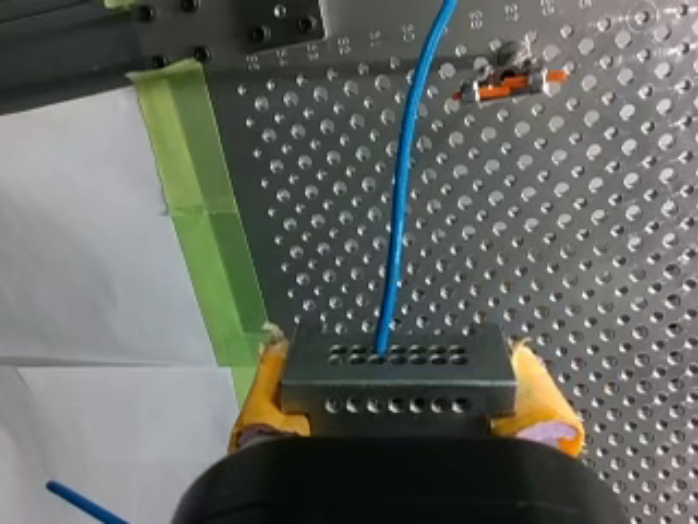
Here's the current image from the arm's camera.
depth reading for pixel (9, 44): 18.2 inches
pixel (127, 346)/pixel (230, 158) farther from lens: pixel (127, 346)
3D distance between pixel (640, 31) and pixel (9, 44): 15.9 inches
pixel (640, 31) distance from viewpoint: 14.2 inches
